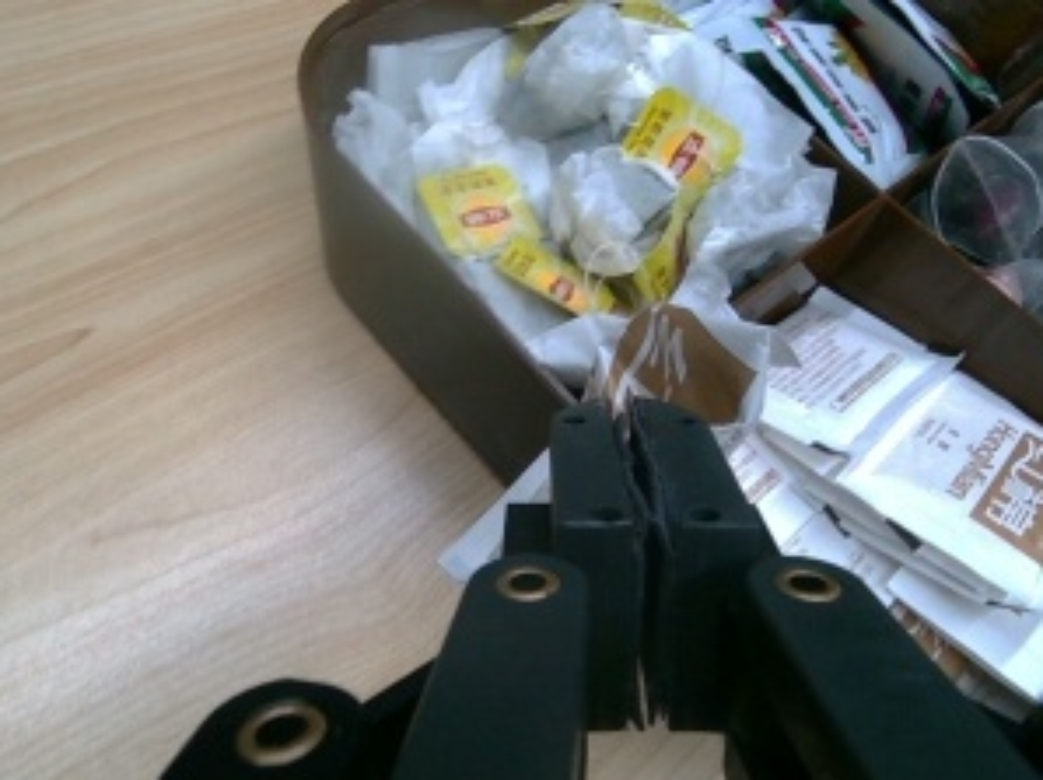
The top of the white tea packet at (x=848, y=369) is 35 mm above the work surface.
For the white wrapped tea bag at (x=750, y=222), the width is 27 mm.
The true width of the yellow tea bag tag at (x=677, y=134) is 21 mm.
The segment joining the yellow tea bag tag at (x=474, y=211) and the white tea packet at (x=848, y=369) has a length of 115 mm.
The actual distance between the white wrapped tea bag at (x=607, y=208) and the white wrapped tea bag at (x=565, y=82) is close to 46 mm.
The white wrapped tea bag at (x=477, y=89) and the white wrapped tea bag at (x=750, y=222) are 93 mm apart.
